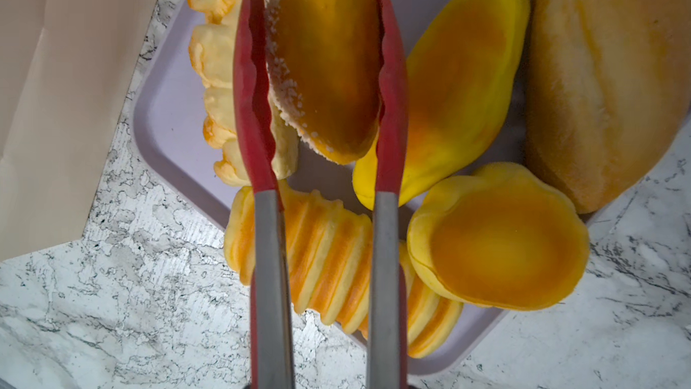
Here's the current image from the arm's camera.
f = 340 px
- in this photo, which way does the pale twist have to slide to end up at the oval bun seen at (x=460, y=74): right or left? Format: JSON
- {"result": "right"}
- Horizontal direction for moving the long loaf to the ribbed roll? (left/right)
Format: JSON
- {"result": "left"}
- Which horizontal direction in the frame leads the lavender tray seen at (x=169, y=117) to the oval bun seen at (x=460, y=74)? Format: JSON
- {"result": "right"}
